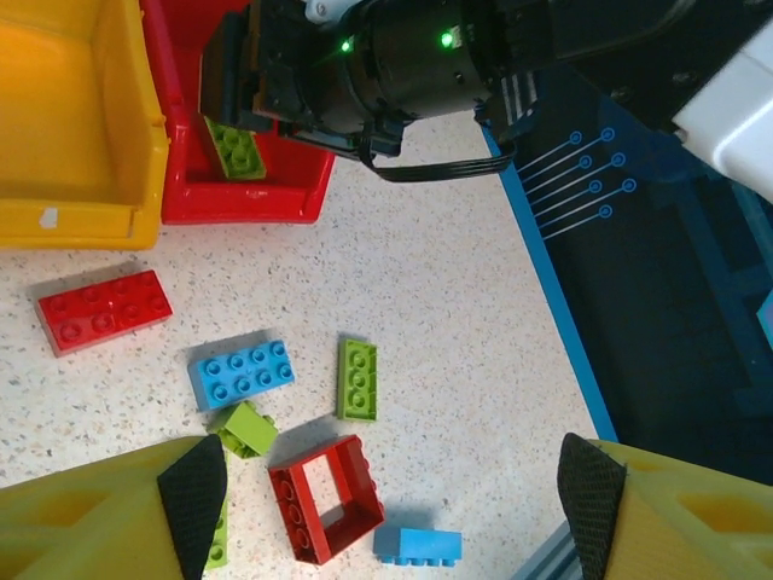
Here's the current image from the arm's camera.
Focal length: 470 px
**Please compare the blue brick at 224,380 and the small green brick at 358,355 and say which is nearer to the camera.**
the blue brick

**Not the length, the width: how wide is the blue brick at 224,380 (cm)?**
3.1 centimeters

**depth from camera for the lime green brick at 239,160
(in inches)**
14.3 inches

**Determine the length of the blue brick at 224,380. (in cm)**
6.5 centimeters

